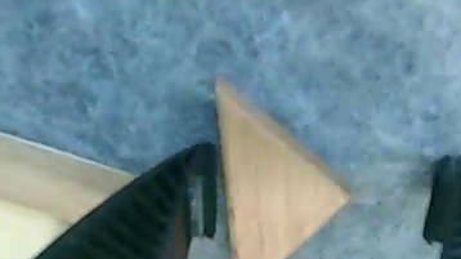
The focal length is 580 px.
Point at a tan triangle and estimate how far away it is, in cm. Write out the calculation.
Location: (283, 193)
Endpoints: (226, 189), (335, 179)
Span in the image = sqrt((335 - 226)^2 + (189 - 179)^2) = 109 px
Real span: about 2.2 cm
Depth = focal length * real span / span in the image = 580 * 2.2 / 109 = 11.7 cm
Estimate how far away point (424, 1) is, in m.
0.110
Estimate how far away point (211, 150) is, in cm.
11.4
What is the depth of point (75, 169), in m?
0.114
